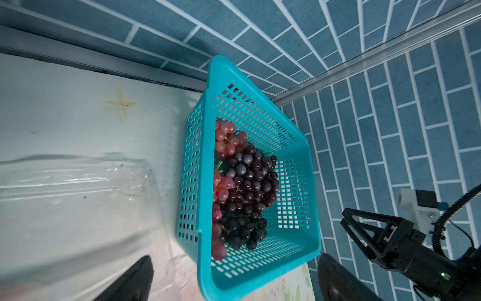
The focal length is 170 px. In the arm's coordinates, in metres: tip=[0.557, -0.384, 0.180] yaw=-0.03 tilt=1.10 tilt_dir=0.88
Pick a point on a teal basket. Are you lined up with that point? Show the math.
Teal basket: pixel (233, 100)
Where the gripper would land if it went straight down: (127, 237)
Offset right in the picture ≈ 0.095 m
Offset up in the picture ≈ 0.189 m
Picture right, in the arm's axes = (cos(yaw), sin(yaw)) = (cos(-0.03), sin(-0.03)) = (1.000, -0.030)
Picture up, in the arm's axes = (-sin(yaw), cos(yaw)) = (0.030, 1.000)
Move = offset right × picture right + offset up × picture up = 0.095 × (1.000, -0.030) + 0.189 × (0.030, 1.000) = (0.101, 0.186) m
Goal = tip + move = (0.557, -0.384) + (0.101, 0.186) = (0.658, -0.198) m
Distance to move = √(0.101² + 0.186²) = 0.212 m
Lined up (within 0.02 m)? 0.212 ≥ 0.02, so no
